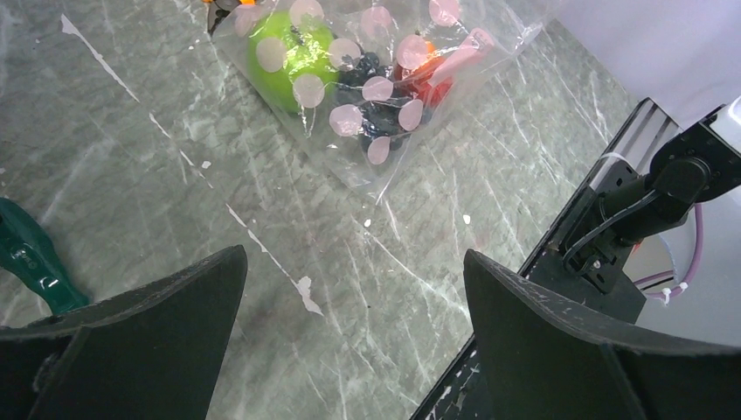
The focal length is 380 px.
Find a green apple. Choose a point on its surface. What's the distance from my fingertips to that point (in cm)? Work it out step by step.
Where the fingertips would meet: at (354, 256), depth ≈ 14.9 cm
Green apple: at (280, 54), depth ≈ 28.4 cm
Forward = object depth - fingertip depth = 28.4 - 14.9 = 13.5 cm
Right of the fingertips ≈ -6.1 cm
Down from the fingertips ≈ -13.7 cm
Total distance = sqrt(forward^2 + right^2 + down^2) = sqrt(13.5^2 + (-6.1)^2 + (-13.7)^2) = 20.2 cm
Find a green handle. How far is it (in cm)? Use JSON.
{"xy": [31, 262], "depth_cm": 22.3}
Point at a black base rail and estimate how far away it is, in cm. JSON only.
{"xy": [573, 208], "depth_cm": 43.7}
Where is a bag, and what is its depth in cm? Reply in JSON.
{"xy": [367, 157], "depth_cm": 30.4}
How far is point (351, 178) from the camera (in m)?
0.322
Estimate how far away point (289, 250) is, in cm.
30.2
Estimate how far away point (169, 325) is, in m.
0.092
